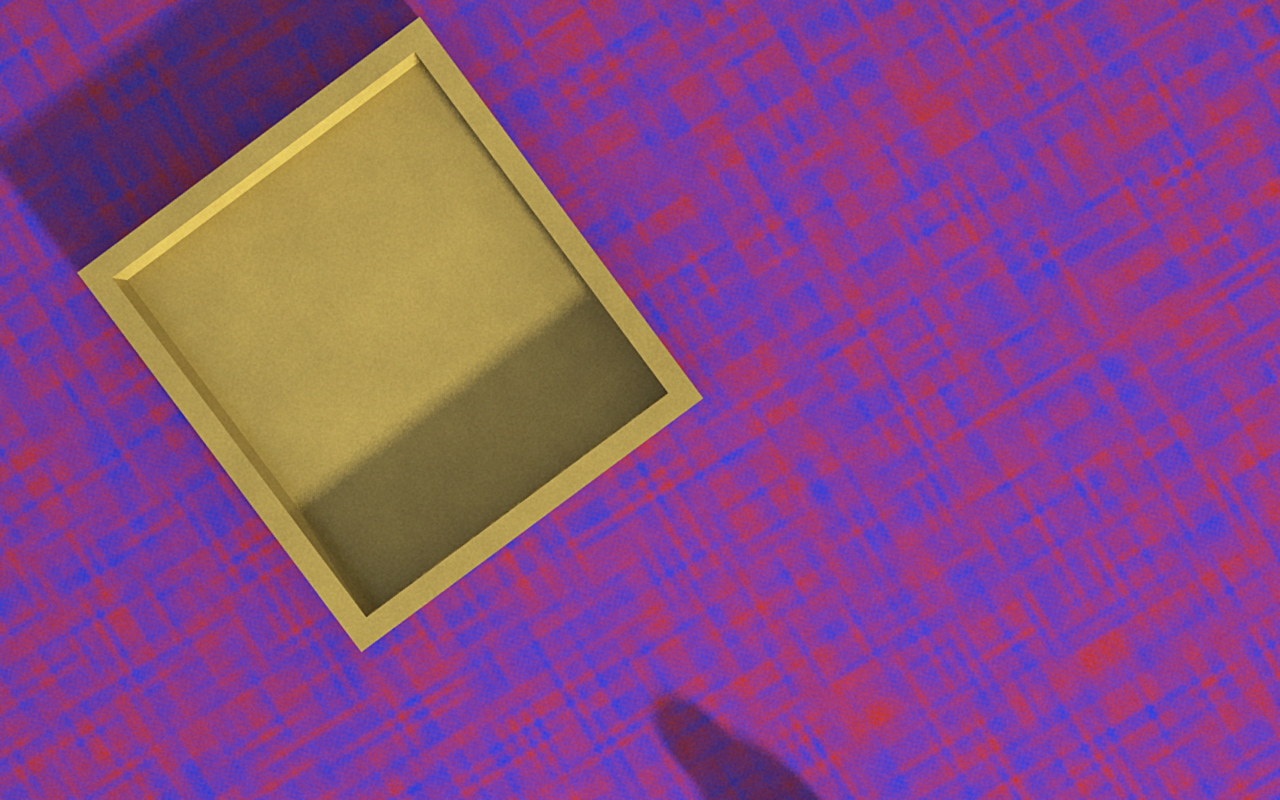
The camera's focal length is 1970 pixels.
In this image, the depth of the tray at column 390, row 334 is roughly 48 cm.
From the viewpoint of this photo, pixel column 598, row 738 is 49 cm away.
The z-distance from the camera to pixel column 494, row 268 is 48 cm.
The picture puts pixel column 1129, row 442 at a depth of 49 cm.
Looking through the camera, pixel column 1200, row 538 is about 49 cm away.
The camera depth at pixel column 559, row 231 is 47 cm.
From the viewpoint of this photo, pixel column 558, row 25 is 48 cm away.
